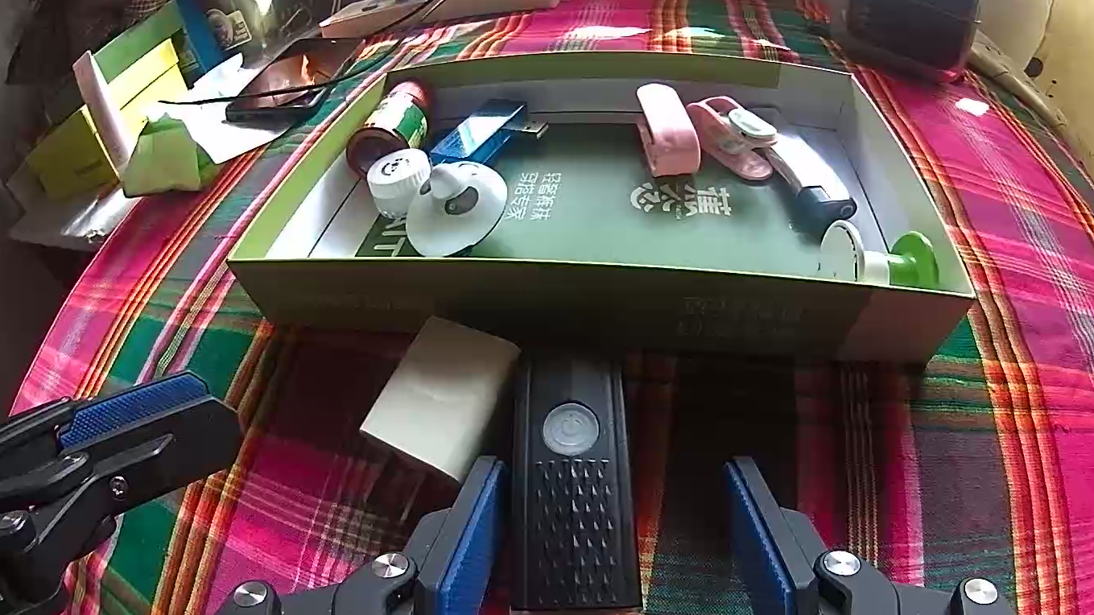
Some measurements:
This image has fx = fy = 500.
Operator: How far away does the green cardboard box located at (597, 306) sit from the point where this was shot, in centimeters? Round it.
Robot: 13 cm.
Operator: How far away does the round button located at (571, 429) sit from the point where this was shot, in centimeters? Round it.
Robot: 11 cm.
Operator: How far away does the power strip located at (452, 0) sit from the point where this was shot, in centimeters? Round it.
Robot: 36 cm.
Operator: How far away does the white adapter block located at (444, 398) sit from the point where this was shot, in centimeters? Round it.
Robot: 12 cm.
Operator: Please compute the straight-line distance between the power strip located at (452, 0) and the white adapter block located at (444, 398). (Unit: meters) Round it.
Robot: 0.42 m.
